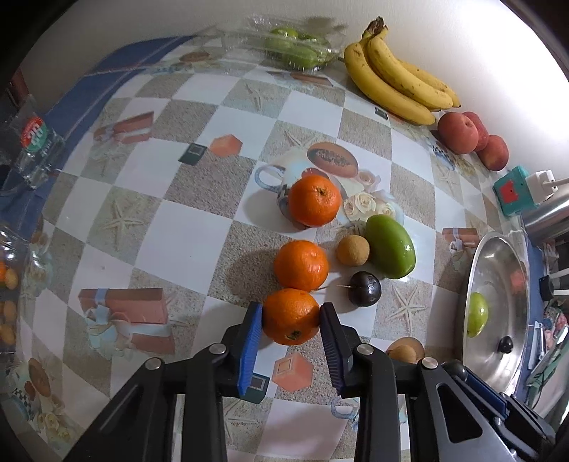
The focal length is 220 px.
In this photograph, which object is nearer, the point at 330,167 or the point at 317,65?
the point at 330,167

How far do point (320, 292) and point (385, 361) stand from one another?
0.094 metres

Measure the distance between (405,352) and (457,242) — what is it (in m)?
0.151

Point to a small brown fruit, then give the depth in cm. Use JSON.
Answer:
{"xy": [353, 251], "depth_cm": 15.3}

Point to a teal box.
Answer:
[514,192]

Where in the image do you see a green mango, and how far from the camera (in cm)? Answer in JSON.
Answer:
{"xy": [390, 246], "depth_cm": 14.9}

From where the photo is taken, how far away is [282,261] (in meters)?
0.136

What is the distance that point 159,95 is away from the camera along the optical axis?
18.0cm

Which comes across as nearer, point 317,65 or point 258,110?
point 258,110

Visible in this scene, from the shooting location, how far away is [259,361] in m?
0.140

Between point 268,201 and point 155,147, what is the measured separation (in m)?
0.129

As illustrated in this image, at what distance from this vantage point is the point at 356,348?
0.078m

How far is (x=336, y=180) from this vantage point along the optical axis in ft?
0.624

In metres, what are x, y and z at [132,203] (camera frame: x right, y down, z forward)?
(-0.134, -0.040, 0.151)

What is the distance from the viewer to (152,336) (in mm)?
129

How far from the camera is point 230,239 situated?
0.159 metres

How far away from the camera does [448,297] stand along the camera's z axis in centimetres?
18.2

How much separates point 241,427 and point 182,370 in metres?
0.101

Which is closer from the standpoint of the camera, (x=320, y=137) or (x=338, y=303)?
(x=338, y=303)

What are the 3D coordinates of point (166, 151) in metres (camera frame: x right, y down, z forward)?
(-0.115, -0.094, 0.168)

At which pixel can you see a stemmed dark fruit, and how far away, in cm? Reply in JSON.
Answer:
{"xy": [365, 294], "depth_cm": 14.8}
